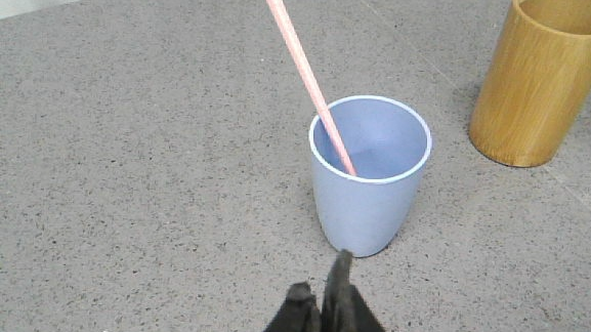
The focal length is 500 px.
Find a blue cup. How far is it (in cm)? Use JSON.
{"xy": [363, 210], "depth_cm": 32.1}
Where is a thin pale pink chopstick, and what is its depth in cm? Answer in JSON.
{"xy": [329, 126], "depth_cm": 32.6}
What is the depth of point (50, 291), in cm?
36.3
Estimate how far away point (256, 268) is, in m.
0.378
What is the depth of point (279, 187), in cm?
42.9
